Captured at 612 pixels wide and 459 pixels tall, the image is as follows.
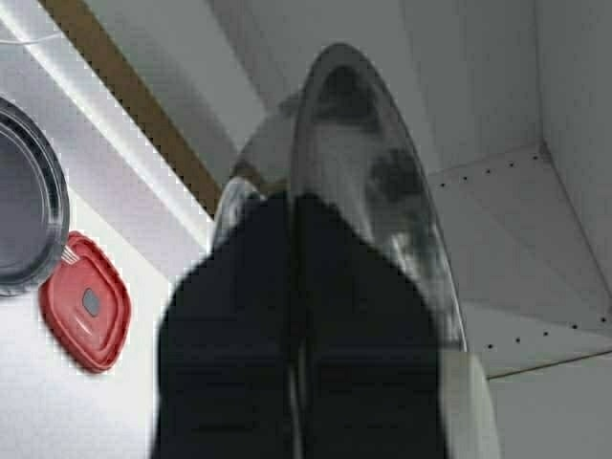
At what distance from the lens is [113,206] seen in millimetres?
899

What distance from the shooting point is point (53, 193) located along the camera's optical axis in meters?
0.735

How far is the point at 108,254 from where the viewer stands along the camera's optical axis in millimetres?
844

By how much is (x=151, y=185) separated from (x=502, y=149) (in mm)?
473

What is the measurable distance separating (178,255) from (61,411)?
39.1 cm

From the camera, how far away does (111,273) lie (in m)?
0.824

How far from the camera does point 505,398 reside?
670mm

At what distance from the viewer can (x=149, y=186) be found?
0.892 meters

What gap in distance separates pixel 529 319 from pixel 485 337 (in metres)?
0.052

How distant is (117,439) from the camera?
0.758m

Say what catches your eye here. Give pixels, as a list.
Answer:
- bowl (383,192)

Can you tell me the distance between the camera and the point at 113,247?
0.864 metres

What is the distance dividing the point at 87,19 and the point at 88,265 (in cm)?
54.2

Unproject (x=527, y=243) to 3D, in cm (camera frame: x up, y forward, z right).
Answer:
(0.5, 74.5, 25.7)

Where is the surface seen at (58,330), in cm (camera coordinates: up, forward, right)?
(-9.1, 70.1, -27.3)
